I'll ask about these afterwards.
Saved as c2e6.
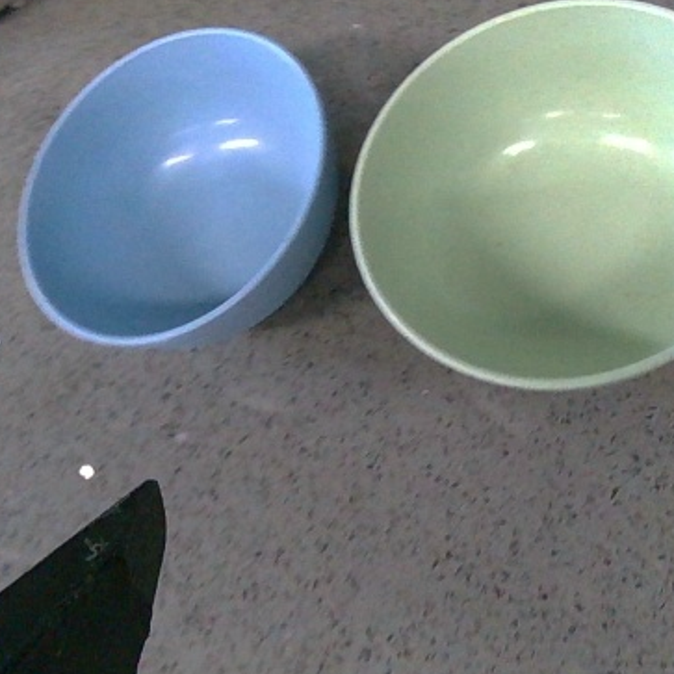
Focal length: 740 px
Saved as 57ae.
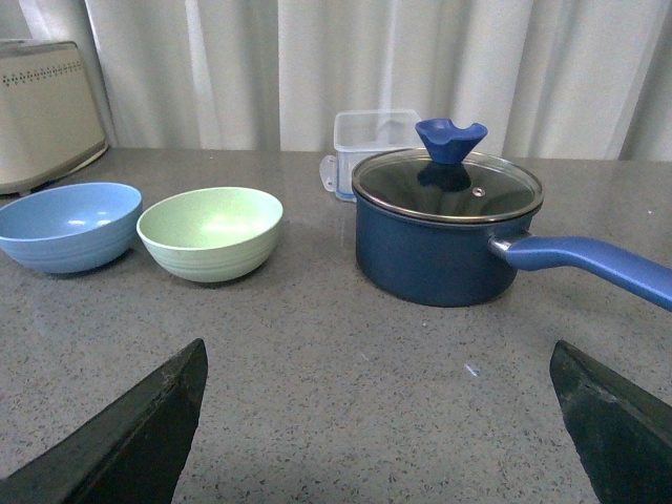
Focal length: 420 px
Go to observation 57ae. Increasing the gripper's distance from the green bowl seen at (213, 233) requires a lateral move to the right.
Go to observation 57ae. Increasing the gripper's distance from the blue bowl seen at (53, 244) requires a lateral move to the right.
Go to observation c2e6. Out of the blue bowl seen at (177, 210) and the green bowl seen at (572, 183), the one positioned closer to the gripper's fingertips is the green bowl.
